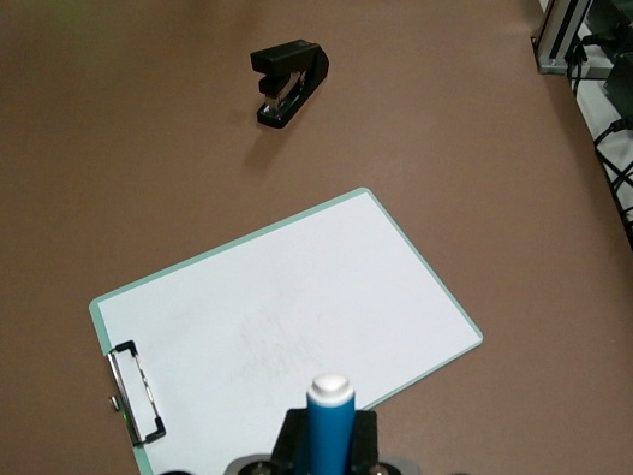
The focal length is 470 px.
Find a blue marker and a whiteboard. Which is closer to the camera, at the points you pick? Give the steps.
Blue marker: pixel (330, 395), depth ≈ 15.1 cm
Whiteboard: pixel (328, 290), depth ≈ 45.8 cm
Compare the depths: 15.1 < 45.8
Answer: blue marker
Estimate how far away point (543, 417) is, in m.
0.40
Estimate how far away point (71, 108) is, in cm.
59.7
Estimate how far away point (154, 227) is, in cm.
49.6
